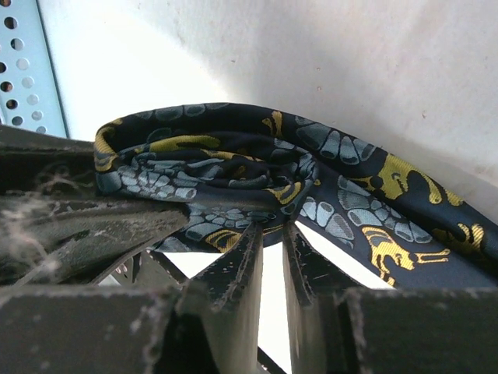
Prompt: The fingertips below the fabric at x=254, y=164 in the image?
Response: yes

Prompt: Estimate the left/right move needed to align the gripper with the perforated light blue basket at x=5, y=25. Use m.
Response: left 0.193

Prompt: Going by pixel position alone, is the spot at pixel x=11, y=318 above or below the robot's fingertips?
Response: below

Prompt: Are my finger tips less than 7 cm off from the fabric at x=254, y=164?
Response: yes

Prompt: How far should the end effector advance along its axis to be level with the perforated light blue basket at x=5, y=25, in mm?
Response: 162

